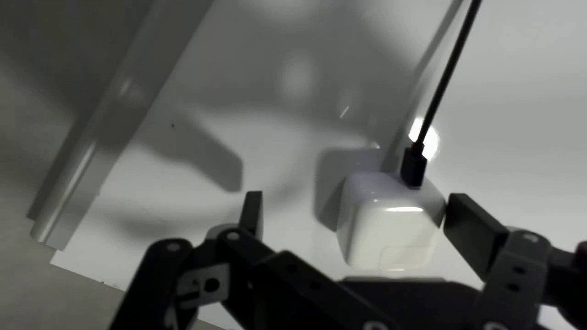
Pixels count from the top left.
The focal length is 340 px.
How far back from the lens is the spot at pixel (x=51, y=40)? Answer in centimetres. Approx. 14.4 cm.
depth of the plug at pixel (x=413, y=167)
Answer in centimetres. Approx. 16.5 cm.
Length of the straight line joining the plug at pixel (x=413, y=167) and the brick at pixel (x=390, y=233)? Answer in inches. Approx. 1.4 in.
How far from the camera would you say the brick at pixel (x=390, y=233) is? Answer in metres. Approx. 0.167 m.
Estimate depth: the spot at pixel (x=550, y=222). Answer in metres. Approx. 0.207 m.
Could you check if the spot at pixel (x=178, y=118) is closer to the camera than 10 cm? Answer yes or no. No.
